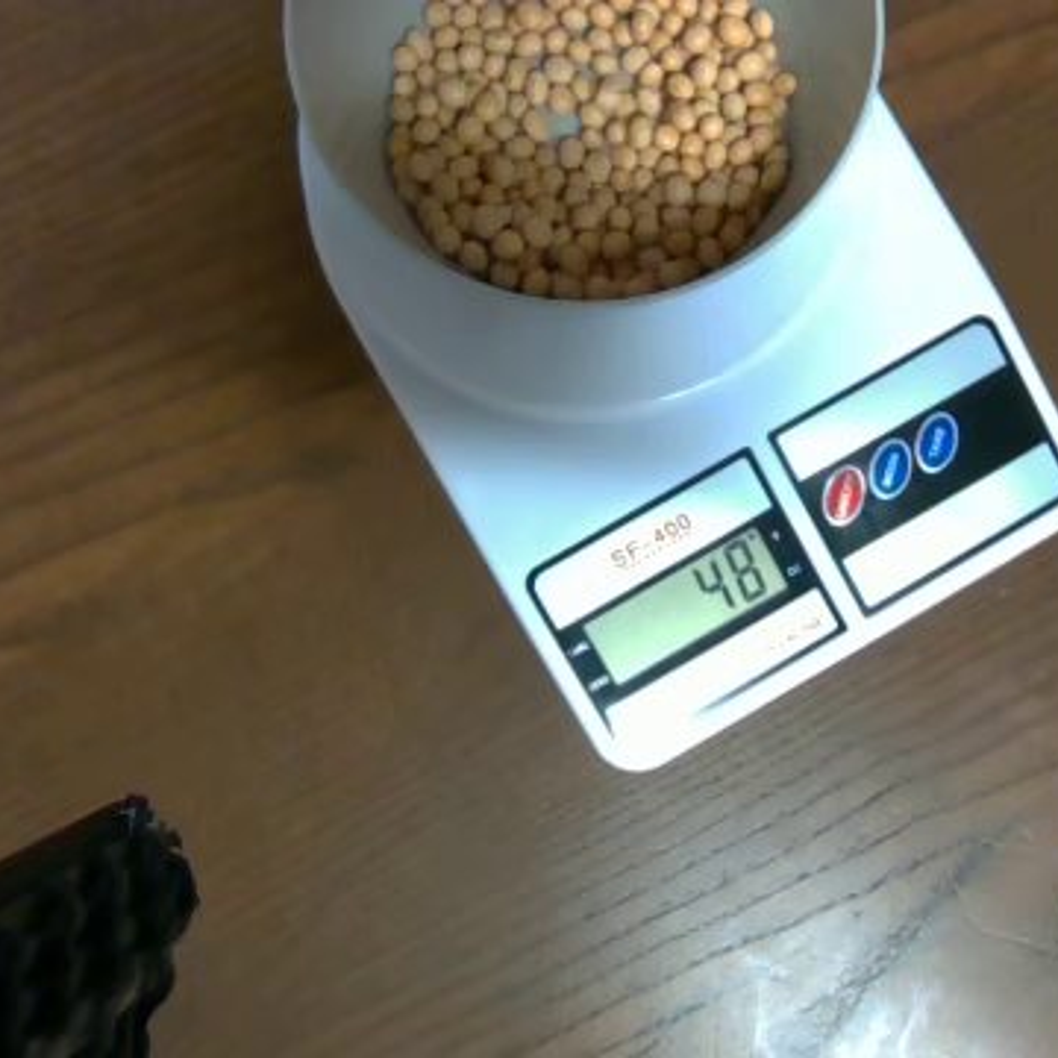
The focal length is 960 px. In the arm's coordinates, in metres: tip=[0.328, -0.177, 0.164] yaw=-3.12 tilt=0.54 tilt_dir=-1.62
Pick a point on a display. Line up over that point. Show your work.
Display: at (709, 592)
Spot straight below the gripper: (605, 712)
Offset right in the picture ≈ 0.028 m
Offset up in the picture ≈ 0.030 m
Picture right, in the arm's axes = (cos(yaw), sin(yaw)) = (cos(-3.12), sin(-3.12)) = (-1.000, -0.022)
Picture up, in the arm's axes = (-sin(yaw), cos(yaw)) = (0.022, -1.000)
Move = offset right * picture right + offset up * picture up = 0.028 * (-1.000, -0.022) + 0.030 * (0.022, -1.000) = (-0.027, -0.031) m
Goal = tip + move = (0.328, -0.177) + (-0.027, -0.031) = (0.301, -0.208) m
Length of the move = sqrt((-0.027)^2 + (-0.031)^2) = 0.041 m
Lined up to begin with (within 0.02 m)? 0.041 >= 0.02, so no
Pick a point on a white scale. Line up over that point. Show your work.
White scale: at (724, 524)
Spot straight below the gripper: (605, 712)
Offset right in the picture ≈ 0.031 m
Offset up in the picture ≈ 0.048 m
Picture right, in the arm's axes = (cos(yaw), sin(yaw)) = (cos(-3.12), sin(-3.12)) = (-1.000, -0.022)
Picture up, in the arm's axes = (-sin(yaw), cos(yaw)) = (0.022, -1.000)
Move = offset right * picture right + offset up * picture up = 0.031 * (-1.000, -0.022) + 0.048 * (0.022, -1.000) = (-0.030, -0.049) m
Goal = tip + move = (0.328, -0.177) + (-0.030, -0.049) = (0.298, -0.226) m
Length of the move = sqrt((-0.030)^2 + (-0.049)^2) = 0.057 m
Lined up to begin with (within 0.02 m)? 0.057 >= 0.02, so no
